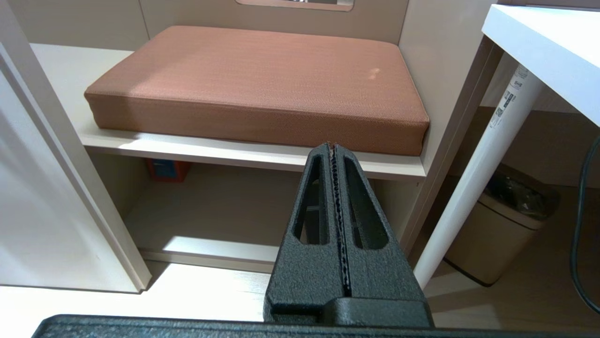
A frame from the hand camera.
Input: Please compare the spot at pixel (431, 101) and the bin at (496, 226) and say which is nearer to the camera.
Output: the spot at pixel (431, 101)
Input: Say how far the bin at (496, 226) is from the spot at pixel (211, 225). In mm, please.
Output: roughly 782 mm
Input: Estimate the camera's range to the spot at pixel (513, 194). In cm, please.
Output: roughly 72 cm
